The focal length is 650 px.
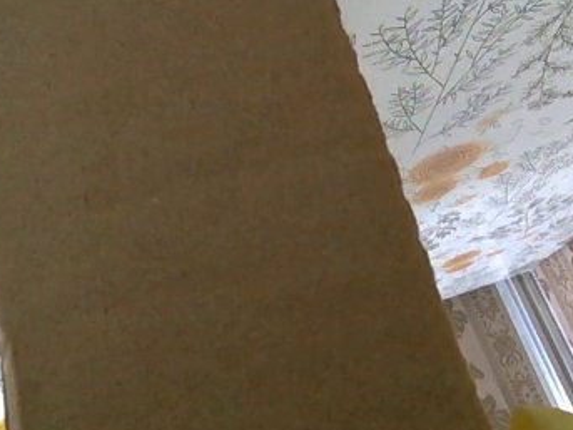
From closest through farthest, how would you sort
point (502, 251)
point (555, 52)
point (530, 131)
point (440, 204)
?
1. point (555, 52)
2. point (530, 131)
3. point (440, 204)
4. point (502, 251)

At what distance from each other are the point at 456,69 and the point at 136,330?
0.218 metres

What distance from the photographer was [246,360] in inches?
2.87

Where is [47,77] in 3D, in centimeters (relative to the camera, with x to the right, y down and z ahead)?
(-3.2, -1.8, 8.5)

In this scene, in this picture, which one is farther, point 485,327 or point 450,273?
point 485,327

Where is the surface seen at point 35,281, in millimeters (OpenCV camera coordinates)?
(-29, 8, 75)

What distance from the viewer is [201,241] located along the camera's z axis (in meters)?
0.078

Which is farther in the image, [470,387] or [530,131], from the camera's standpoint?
[530,131]

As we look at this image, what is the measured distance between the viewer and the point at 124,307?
0.243 feet

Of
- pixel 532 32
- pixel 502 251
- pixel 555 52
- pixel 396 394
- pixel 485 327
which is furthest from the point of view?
pixel 485 327

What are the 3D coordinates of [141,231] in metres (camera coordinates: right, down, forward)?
(-0.017, 0.002, 0.078)

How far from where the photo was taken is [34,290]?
74mm

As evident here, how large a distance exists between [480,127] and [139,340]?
0.286 meters

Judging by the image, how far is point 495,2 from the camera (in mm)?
224

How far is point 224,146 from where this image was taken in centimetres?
8.2

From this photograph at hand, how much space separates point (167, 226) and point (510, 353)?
2.860ft

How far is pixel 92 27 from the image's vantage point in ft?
0.288

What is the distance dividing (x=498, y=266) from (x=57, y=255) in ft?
2.375

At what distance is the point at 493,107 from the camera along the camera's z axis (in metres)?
0.309

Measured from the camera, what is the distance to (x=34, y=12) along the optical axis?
0.290 ft

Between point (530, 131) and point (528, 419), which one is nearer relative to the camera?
point (528, 419)

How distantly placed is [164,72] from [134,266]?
2.7cm

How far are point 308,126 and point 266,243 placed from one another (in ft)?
0.056
